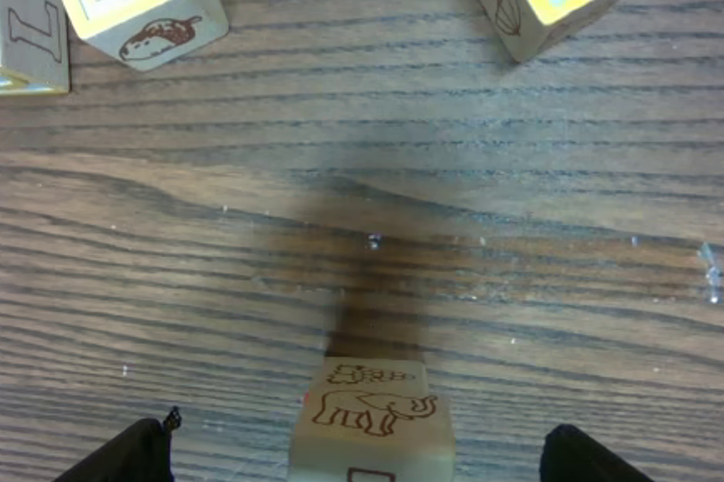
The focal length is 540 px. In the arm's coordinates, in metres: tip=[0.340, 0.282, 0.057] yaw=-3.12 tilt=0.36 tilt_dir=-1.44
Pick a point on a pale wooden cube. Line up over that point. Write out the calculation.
Pale wooden cube: pixel (372, 447)
Spot straight below the gripper: (369, 452)
Error right in the picture ≈ 0.001 m
Error up in the picture ≈ 0.001 m
Picture right, in the arm's axes = (cos(yaw), sin(yaw)) = (cos(-3.12), sin(-3.12)) = (-1.000, -0.022)
Picture up, in the arm's axes = (-sin(yaw), cos(yaw)) = (0.022, -1.000)
Move = error right × picture right + error up × picture up = 0.001 × (-1.000, -0.022) + 0.001 × (0.022, -1.000) = (-0.001, -0.001) m
Target = tip + move = (0.340, 0.282) + (-0.001, -0.001) = (0.339, 0.281) m
Distance to move = √((-0.001)² + (-0.001)²) = 0.001 m
Lined up already (within 0.02 m)? 0.001 < 0.02, so yes
